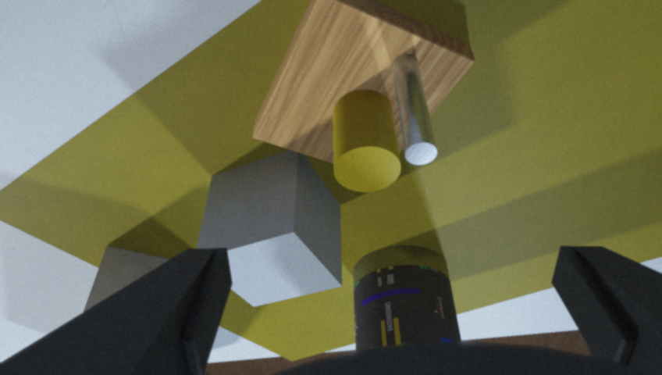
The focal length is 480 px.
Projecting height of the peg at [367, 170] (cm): 3.4
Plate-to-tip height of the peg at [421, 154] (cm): 5.0
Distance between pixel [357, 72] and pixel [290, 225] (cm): 7.3
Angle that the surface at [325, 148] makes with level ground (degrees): 0
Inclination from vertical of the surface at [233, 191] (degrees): 0
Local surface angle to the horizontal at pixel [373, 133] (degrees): 90
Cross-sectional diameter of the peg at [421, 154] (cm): 1.1
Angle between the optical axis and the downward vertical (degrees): 49
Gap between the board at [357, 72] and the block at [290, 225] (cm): 0.7
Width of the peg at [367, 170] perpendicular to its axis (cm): 2.7
